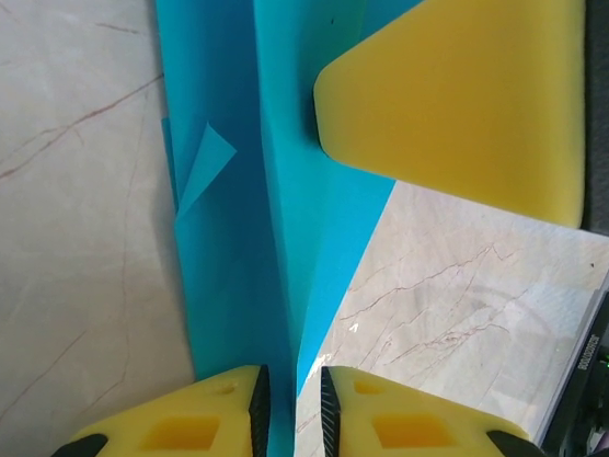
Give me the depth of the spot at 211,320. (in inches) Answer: Estimated at 3.3 in.
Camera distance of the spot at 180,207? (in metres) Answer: It's 0.077 m away.
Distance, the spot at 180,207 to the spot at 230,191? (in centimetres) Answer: Estimated: 1.0 cm.
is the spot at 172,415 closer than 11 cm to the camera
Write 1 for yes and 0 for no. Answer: 1
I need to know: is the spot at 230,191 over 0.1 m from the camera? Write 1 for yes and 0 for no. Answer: 0
